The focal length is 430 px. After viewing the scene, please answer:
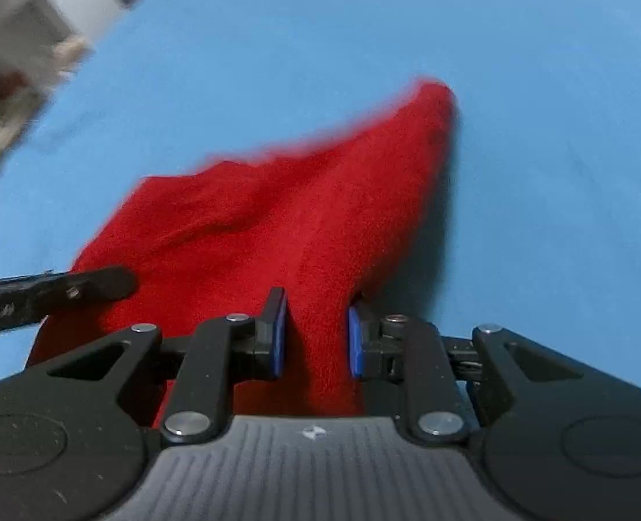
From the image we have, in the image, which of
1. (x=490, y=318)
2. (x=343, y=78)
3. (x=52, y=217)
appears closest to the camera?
(x=490, y=318)

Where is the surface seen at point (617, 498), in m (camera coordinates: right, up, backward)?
(0.038, -0.033, -0.040)

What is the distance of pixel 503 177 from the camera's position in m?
0.212

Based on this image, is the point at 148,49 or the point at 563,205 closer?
the point at 563,205

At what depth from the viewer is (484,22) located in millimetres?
294

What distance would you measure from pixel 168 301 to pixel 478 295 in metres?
0.147

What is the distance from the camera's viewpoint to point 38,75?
3.468 ft

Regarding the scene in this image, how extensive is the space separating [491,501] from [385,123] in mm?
186

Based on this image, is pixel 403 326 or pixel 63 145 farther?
pixel 63 145

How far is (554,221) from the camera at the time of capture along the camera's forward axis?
187 millimetres

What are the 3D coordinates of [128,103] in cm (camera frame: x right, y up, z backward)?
(-23.6, 18.7, -46.2)

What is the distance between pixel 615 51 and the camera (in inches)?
8.78

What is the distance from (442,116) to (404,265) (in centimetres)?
9.0

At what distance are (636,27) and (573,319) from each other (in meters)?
0.248

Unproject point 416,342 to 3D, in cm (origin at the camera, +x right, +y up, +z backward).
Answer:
(2.1, -1.8, -9.1)

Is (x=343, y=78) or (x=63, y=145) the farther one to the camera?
(x=63, y=145)

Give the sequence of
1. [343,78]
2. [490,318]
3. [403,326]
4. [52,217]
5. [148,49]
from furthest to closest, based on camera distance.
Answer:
[148,49] > [52,217] > [343,78] > [490,318] > [403,326]

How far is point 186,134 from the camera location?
35.9cm

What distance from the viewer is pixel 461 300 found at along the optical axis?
186 millimetres

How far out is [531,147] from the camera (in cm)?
21.5

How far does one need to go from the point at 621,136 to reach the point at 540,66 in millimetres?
84

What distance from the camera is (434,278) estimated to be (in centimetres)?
19.7

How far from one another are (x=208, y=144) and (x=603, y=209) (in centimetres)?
29.0
